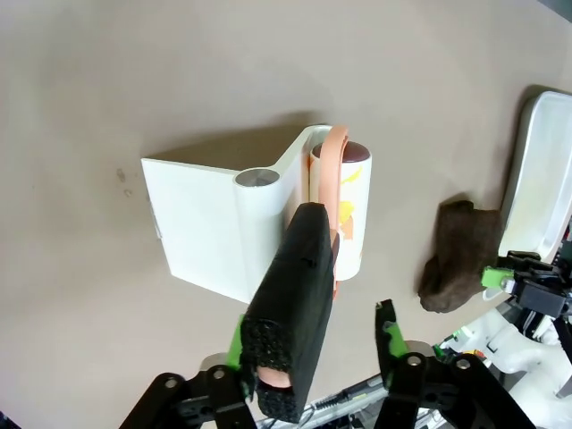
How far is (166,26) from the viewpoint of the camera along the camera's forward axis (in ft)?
0.566

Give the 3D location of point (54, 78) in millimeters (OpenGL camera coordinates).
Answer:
(-151, 92, -158)

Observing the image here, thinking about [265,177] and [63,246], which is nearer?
[265,177]

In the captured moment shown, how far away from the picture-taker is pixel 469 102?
29.4 centimetres

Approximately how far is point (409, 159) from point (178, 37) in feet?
0.766

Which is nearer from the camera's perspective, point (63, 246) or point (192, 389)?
point (192, 389)

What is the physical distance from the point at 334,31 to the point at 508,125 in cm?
27.7

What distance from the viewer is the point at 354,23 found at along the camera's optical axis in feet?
0.705

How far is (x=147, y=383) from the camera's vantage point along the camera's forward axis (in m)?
0.320

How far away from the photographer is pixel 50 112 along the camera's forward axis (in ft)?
0.548

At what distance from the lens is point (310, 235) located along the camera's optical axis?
14.2 cm

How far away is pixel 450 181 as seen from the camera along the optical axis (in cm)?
33.8

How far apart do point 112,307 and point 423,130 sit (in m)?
0.335

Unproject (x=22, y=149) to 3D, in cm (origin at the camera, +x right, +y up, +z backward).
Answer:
(-18.3, 4.8, -16.9)

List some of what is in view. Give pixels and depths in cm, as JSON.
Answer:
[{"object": "lint roller", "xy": [350, 210], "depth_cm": 21.9}]

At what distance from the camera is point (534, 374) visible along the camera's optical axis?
56.1cm

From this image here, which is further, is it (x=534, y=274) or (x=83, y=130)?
(x=534, y=274)

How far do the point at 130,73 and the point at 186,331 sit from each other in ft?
0.784
